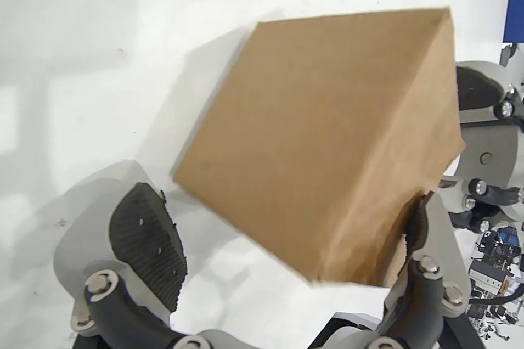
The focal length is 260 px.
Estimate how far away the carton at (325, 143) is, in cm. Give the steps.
Physical span ≈ 8.7 cm
Edge pixels: (268, 251), (396, 10)
Span in the image = √((396 - 268)² + (251 - 10)²) = 273 px
Depth = focal length × physical span / span in the image = 260 × 8.7 / 273 = 8.3 cm
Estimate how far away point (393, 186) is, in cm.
9.0
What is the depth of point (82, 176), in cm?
9.3
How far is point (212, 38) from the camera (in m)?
0.109
